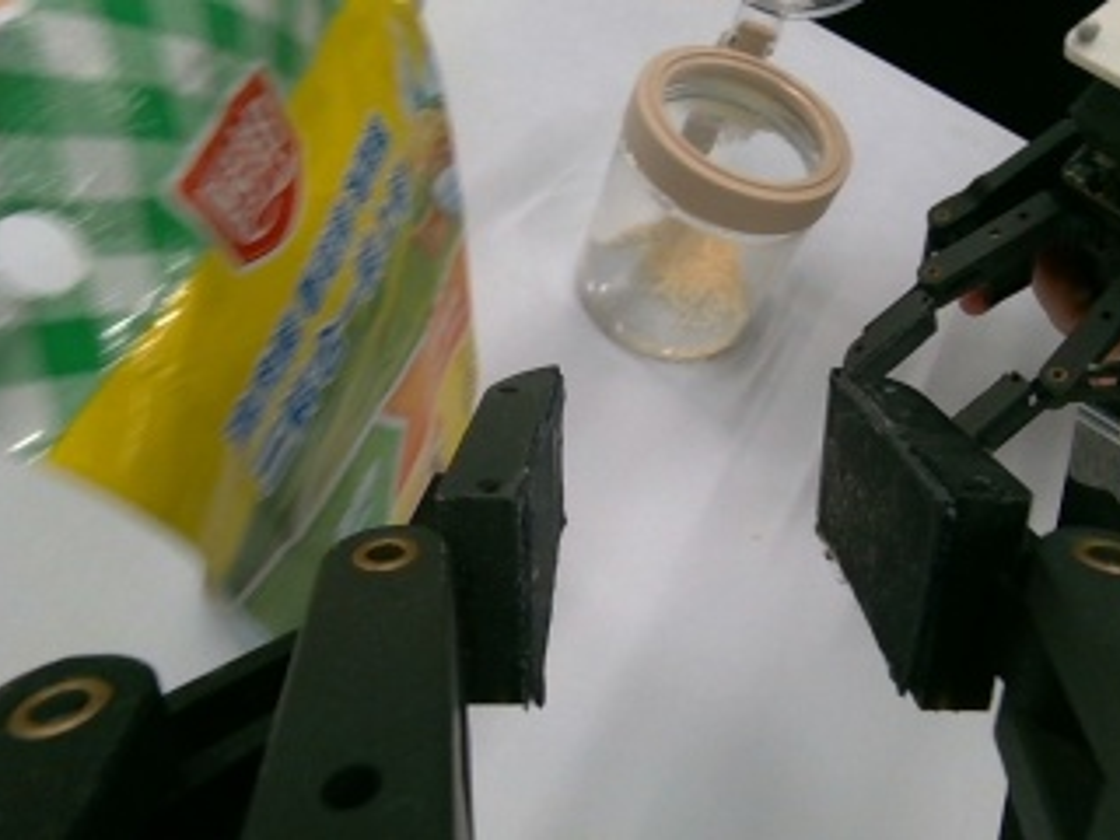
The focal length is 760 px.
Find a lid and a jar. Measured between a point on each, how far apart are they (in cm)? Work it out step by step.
Lid: at (715, 96), depth ≈ 28.5 cm
Jar: at (694, 239), depth ≈ 26.5 cm
Offset in the image plane ≈ 6.0 cm
Depth offset = 28.5 - 26.5 = 2.0 cm
Distance = √(offset in the image plane² + depth offset²) = √(6.0² + 2.0²) = 6.3 cm
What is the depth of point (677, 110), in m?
0.280
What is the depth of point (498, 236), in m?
0.332
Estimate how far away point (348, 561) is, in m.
0.071
